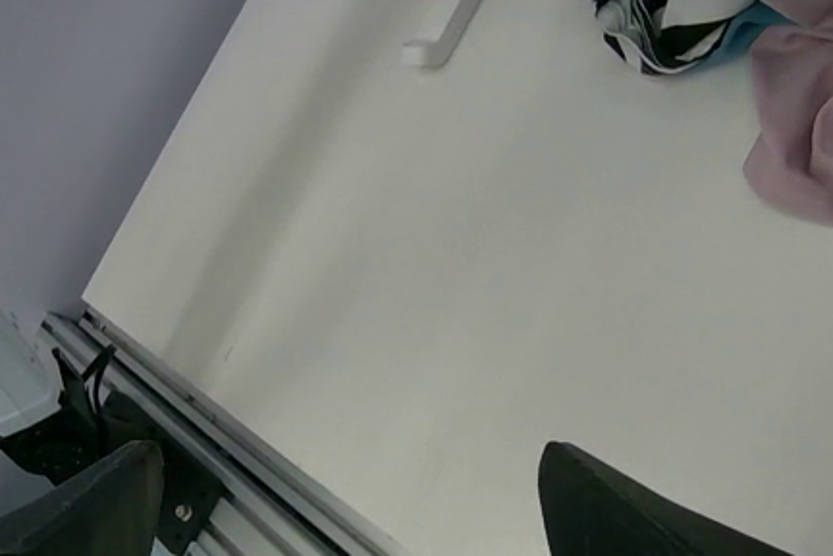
In this image, how far are the gripper's fingertips from the striped fabric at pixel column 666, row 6?
A. 10.4 centimetres
B. 43.4 centimetres
C. 21.2 centimetres
D. 5.1 centimetres
B.

